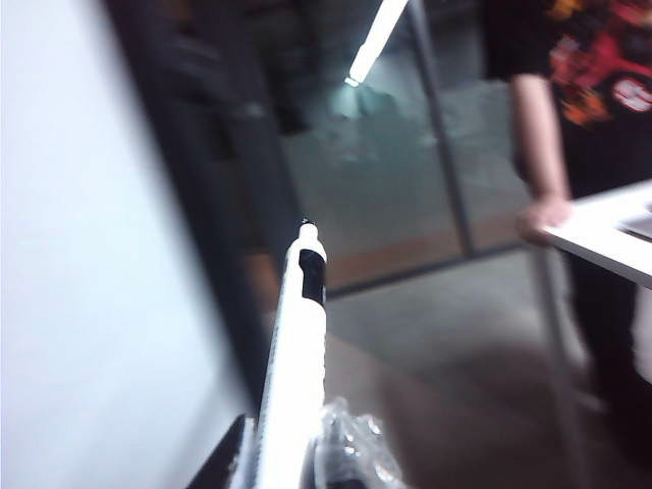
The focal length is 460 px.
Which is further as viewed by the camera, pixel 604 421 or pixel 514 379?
pixel 514 379

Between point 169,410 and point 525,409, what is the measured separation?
157.5 centimetres

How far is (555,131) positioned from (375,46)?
199.2 centimetres

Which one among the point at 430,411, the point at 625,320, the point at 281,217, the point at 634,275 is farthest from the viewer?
the point at 281,217

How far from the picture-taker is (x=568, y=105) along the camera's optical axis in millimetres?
1022

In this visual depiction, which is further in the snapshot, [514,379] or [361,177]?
[361,177]

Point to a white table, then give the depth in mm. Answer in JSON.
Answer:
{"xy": [611, 239], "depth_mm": 830}

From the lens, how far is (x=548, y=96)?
1013 mm

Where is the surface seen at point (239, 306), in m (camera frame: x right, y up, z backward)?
(-0.056, -0.039, -0.284)

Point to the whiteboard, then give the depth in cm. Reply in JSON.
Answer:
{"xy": [83, 256], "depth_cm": 28.5}

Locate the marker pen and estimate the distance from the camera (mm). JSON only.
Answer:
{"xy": [296, 347], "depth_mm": 120}

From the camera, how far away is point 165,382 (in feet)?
1.003

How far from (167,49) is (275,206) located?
2.641 m

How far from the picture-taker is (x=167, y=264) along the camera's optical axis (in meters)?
0.291

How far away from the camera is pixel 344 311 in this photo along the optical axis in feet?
9.272

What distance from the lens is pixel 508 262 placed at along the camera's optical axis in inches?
115.28

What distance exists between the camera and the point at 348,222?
9.763 ft

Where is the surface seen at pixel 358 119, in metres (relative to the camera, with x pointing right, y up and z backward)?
(0.162, 0.762, -2.865)

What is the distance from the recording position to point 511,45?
3.301 ft

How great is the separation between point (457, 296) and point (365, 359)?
2.424ft
